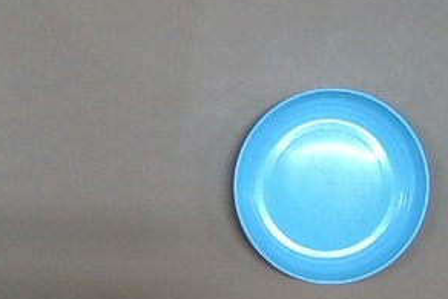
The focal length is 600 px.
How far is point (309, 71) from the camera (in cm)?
61.6
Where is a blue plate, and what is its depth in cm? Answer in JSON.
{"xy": [332, 174], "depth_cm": 61.5}
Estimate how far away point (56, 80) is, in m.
0.614
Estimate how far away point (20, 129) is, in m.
0.616
